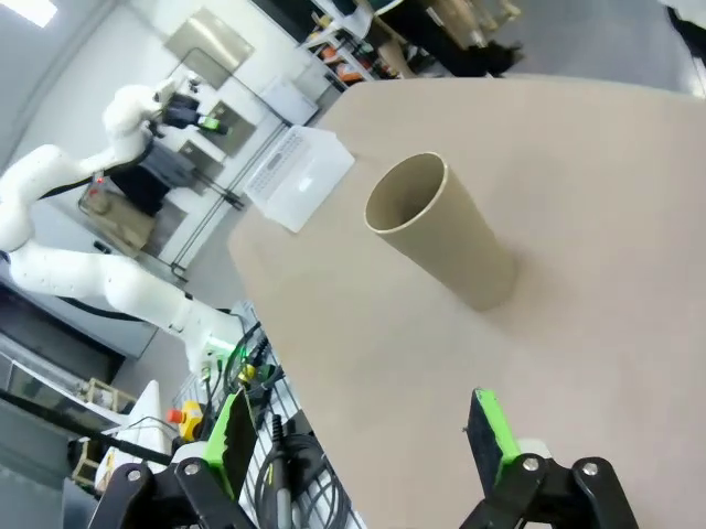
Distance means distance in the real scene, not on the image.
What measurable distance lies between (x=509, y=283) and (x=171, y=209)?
12.761 feet

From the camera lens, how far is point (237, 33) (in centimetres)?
327.3

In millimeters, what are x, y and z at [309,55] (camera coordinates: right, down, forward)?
(-458, -2278, 3641)

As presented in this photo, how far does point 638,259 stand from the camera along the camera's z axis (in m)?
0.302

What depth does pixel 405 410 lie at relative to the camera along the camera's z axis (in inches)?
15.93

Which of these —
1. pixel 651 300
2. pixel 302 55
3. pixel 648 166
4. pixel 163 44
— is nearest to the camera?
pixel 651 300

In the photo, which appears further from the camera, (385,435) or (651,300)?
(385,435)

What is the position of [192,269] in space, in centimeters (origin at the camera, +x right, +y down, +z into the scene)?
(-163.9, -10.3, 385.4)

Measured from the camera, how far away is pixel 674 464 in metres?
0.202

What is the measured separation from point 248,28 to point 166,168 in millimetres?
1593

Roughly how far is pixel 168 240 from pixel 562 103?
12.984ft

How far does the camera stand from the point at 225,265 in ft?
10.608

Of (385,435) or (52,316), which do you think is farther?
(52,316)

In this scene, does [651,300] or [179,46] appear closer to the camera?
[651,300]

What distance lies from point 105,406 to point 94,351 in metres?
1.744

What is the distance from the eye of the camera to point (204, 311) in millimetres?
947

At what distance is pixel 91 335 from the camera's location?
3514mm

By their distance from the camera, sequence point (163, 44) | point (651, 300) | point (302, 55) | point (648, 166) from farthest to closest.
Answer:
point (302, 55)
point (163, 44)
point (648, 166)
point (651, 300)

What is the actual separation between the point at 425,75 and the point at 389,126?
230.4 cm

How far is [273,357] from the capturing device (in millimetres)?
879

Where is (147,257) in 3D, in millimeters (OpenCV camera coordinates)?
(-2091, -225, 3695)

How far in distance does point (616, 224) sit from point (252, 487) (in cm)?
75.2

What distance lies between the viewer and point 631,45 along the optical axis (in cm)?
144.4
